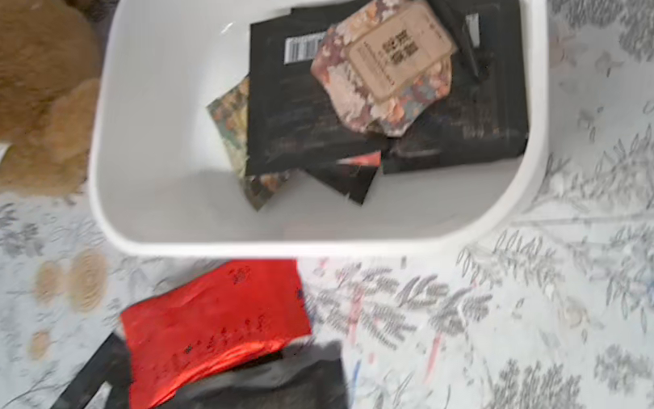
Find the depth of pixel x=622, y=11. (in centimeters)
Roughly 23.2 cm from the viewpoint.

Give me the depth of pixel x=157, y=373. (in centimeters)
31.8 cm, roughly.

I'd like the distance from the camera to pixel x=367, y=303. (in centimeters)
It's roughly 28.9 cm from the lens.

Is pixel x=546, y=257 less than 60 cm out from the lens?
Yep

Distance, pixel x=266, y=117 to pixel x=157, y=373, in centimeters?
Close to 13.7 cm.

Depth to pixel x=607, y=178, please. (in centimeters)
That's 22.8 cm.

